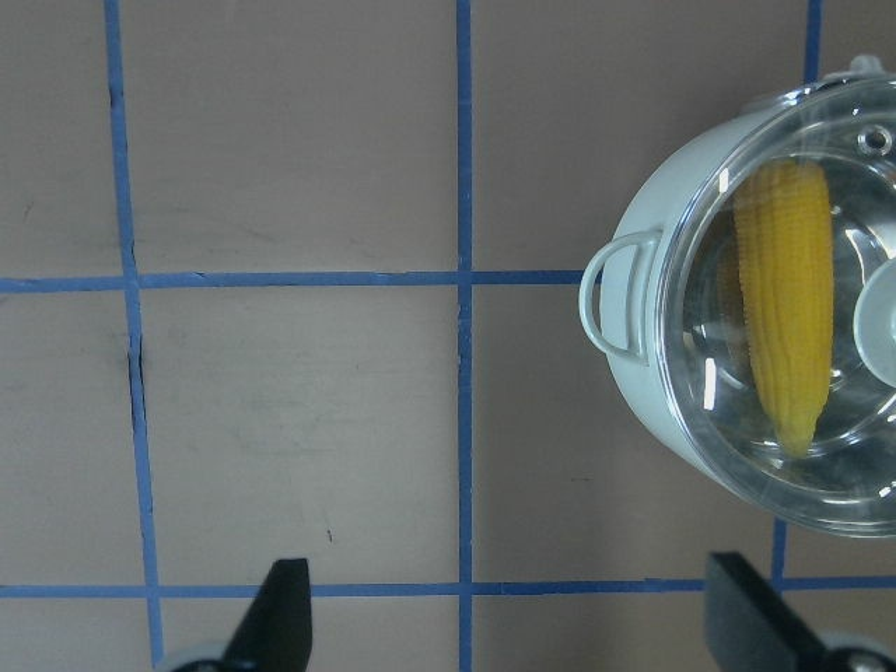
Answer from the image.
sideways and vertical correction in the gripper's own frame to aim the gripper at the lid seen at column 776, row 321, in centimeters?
The sideways and vertical offset from the gripper's axis to the lid seen at column 776, row 321 is 18.0 cm to the right and 4.4 cm up.
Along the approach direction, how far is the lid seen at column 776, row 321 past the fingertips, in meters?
Around 0.228 m forward.
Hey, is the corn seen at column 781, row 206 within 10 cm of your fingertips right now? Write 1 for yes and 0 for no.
0
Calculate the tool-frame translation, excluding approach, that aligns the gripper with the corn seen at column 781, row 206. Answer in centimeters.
It's 17.5 cm to the right and 11.0 cm up in the gripper's frame.
